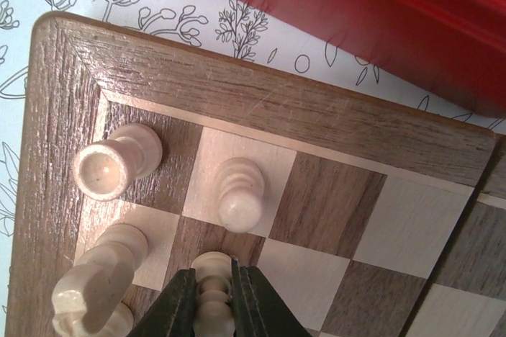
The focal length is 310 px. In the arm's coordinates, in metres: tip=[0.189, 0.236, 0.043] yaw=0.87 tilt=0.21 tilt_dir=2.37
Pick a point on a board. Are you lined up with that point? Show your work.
Board: at (372, 165)
Spot straight below the gripper: (219, 285)
Offset right in the picture ≈ 0.048 m
Offset up in the picture ≈ 0.035 m
Picture right, in the arm's axes = (cos(yaw), sin(yaw)) = (cos(0.87), sin(0.87)) = (0.645, 0.764)
Picture up, in the arm's axes = (-sin(yaw), cos(yaw)) = (-0.764, 0.645)
Move = offset right × picture right + offset up × picture up = 0.048 × (0.645, 0.764) + 0.035 × (-0.764, 0.645) = (0.004, 0.059) m
Goal = tip + move = (0.189, 0.236) + (0.004, 0.059) = (0.193, 0.295) m
Length of the move = √(0.004² + 0.059²) = 0.059 m
Lined up (within 0.02 m)? 0.059 ≥ 0.02, so no
